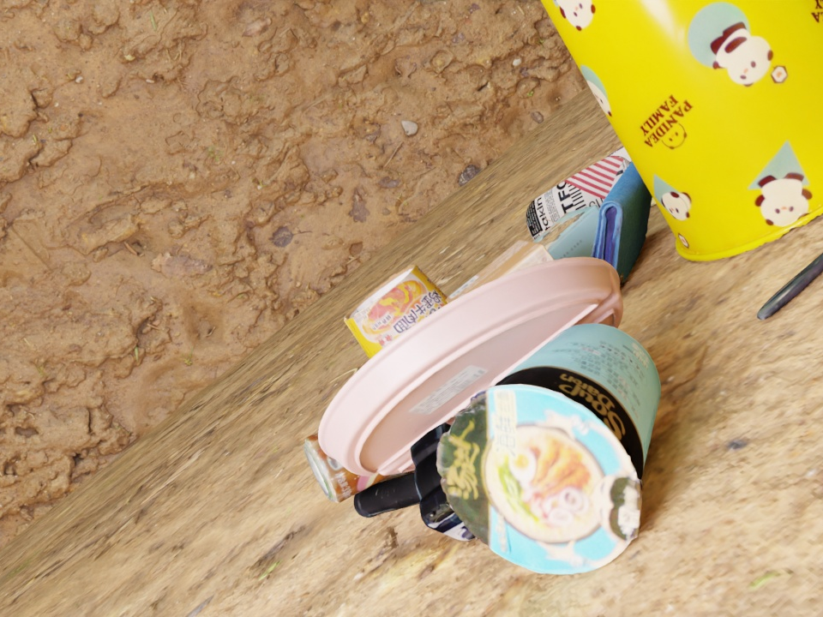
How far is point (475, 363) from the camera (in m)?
0.52
